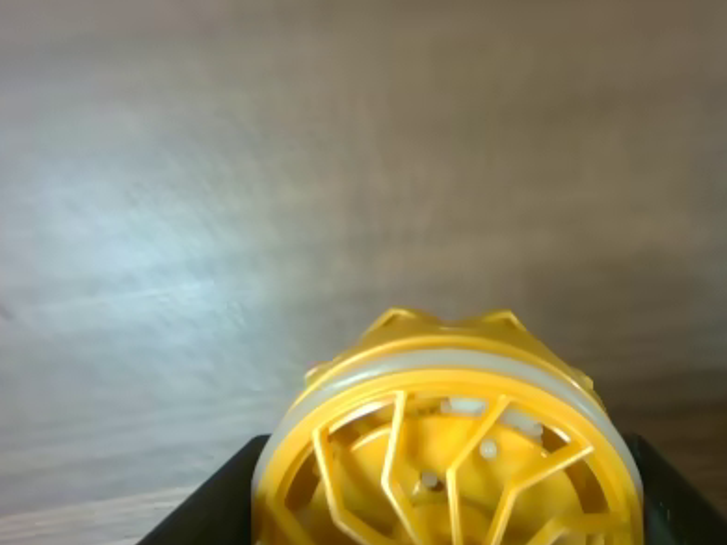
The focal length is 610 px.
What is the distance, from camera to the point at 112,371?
0.205m

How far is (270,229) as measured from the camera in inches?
7.62

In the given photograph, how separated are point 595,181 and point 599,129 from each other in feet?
0.052

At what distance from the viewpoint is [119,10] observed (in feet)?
0.651

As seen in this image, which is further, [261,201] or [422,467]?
[261,201]

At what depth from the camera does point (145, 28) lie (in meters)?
0.197

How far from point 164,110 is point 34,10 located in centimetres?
5.3

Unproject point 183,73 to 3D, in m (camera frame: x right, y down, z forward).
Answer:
(-0.055, -0.062, 0.196)

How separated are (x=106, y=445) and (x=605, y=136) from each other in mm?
184

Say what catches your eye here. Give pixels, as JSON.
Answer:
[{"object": "yellow spoked wheel toy", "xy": [450, 471]}]

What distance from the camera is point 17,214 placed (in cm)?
20.8

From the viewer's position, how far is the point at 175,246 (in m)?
0.199

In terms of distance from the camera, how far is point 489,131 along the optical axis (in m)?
0.180

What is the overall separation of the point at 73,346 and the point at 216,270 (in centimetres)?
5.2

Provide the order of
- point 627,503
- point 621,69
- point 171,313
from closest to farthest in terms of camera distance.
point 627,503
point 621,69
point 171,313

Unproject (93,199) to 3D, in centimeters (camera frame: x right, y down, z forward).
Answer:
(-8.4, -2.3, 20.3)

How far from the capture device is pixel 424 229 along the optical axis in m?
0.185
